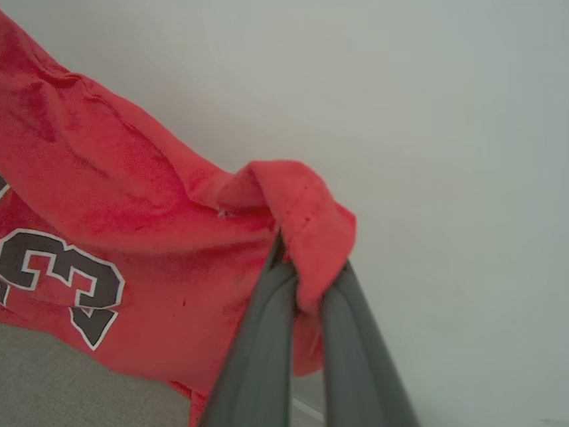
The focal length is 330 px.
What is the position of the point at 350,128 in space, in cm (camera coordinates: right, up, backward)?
(5.3, 6.8, -25.2)

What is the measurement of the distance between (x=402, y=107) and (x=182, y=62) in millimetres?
182

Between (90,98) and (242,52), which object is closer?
(90,98)

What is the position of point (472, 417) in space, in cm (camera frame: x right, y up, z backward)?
(24.7, -26.9, -41.3)

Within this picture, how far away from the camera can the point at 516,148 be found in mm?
220

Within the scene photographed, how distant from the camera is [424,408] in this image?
1.424 feet

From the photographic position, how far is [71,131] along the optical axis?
7.24 inches

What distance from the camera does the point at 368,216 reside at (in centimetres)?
29.4

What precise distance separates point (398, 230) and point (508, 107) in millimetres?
131

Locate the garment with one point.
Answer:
[45,192]

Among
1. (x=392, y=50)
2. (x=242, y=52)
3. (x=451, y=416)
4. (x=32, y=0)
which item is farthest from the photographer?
(x=451, y=416)

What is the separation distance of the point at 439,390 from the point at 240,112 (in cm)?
40.9

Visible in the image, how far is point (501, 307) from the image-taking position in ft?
0.986

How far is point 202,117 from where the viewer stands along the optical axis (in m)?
0.292

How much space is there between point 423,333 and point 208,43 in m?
0.359

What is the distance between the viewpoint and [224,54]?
0.253 metres

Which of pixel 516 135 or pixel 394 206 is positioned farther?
pixel 394 206

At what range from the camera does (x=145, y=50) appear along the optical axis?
27.5cm
